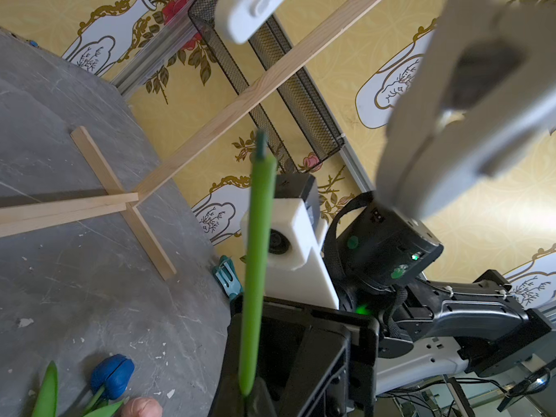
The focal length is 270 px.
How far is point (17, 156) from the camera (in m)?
0.338
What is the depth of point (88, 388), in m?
0.274
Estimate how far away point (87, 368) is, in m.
0.282
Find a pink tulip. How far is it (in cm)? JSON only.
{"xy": [142, 410], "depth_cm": 28.0}
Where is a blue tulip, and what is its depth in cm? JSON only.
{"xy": [112, 372], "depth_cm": 27.2}
